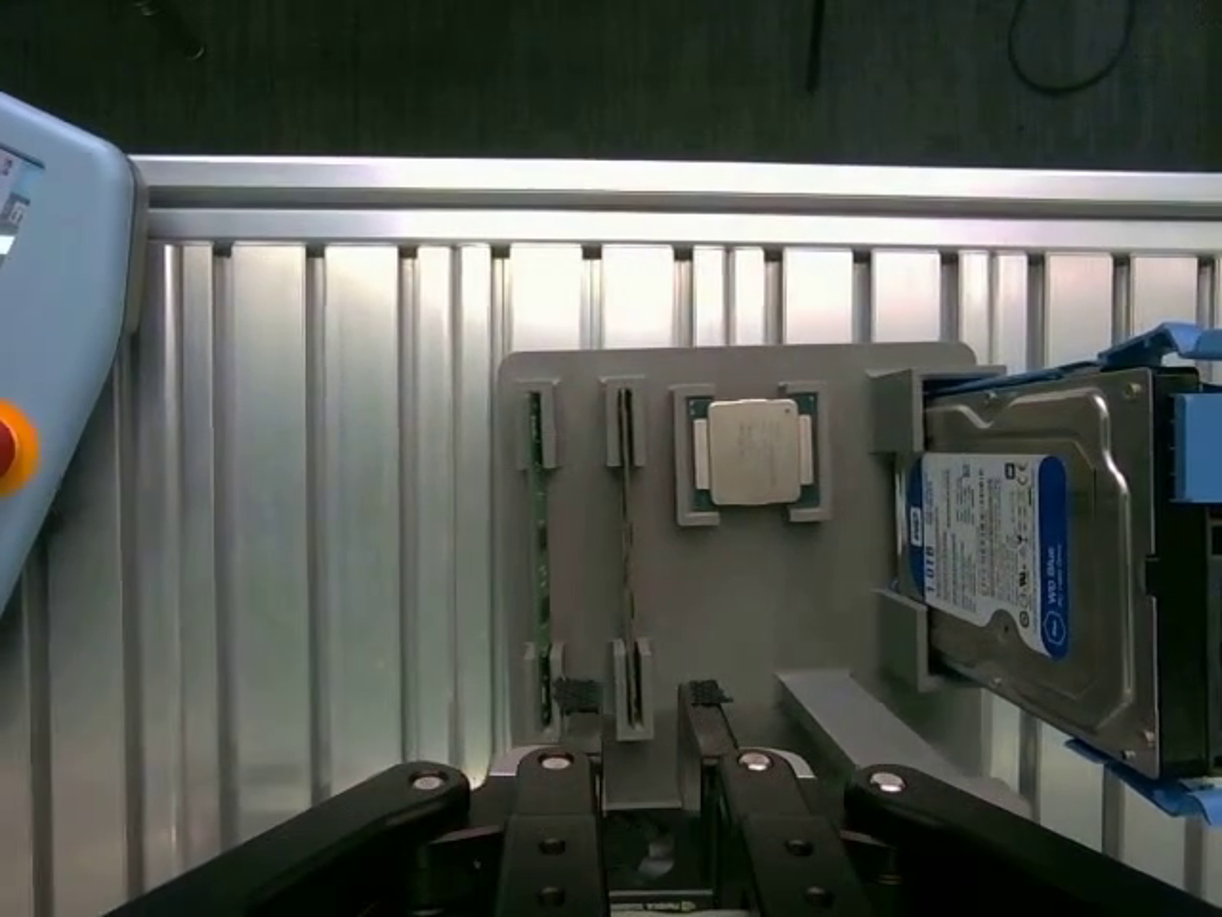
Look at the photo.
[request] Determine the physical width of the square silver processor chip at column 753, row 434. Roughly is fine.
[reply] 38 mm
